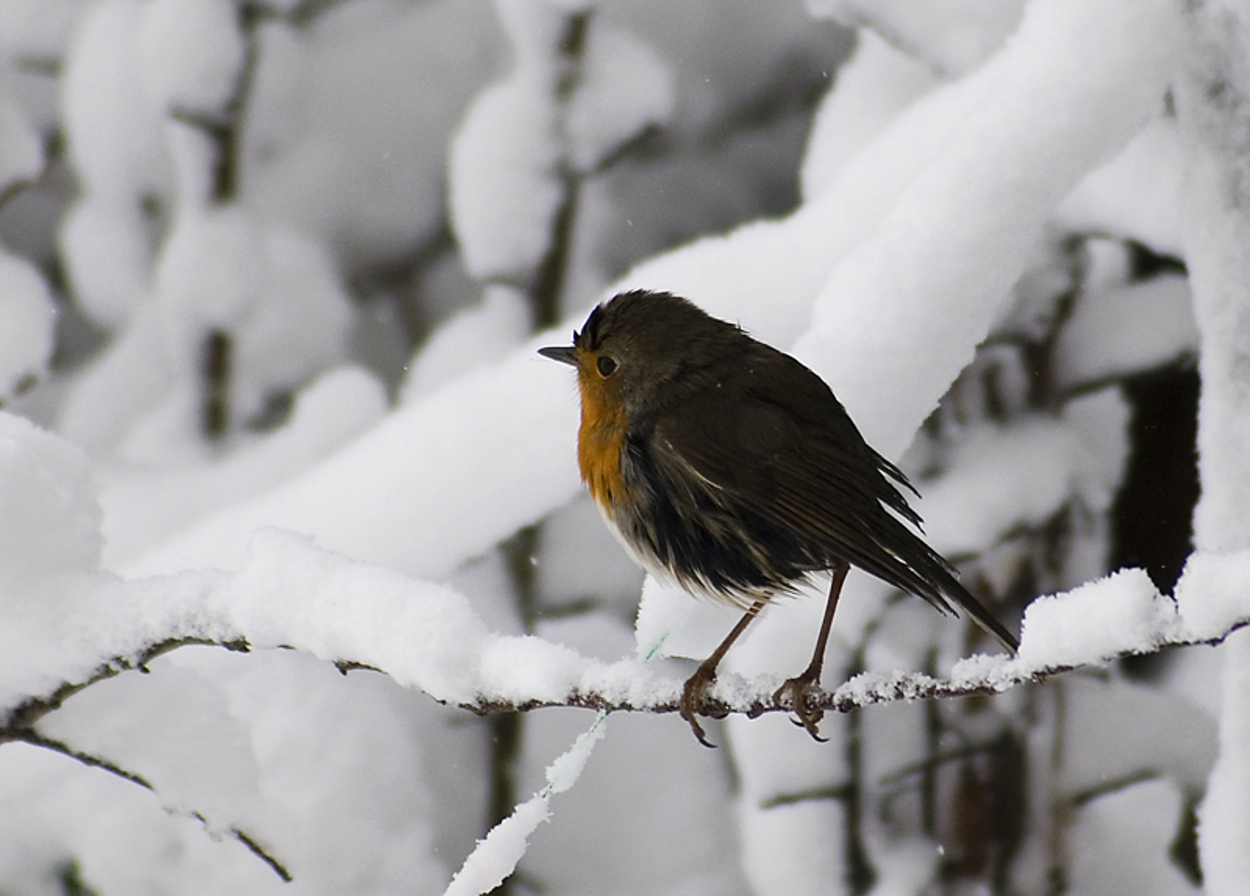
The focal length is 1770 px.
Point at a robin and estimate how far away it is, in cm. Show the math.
Position in the image: (741, 477)
Edge pixels: (586, 327), (1013, 651)
Apparent span = √((1013 − 586)² + (651 − 327)²) = 536 px
True span ≈ 12.7 cm
Depth = focal length × true span / apparent span = 1770 × 12.7 / 536 = 41.9 cm
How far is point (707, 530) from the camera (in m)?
0.426
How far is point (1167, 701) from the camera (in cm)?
59.0
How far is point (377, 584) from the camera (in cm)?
38.0
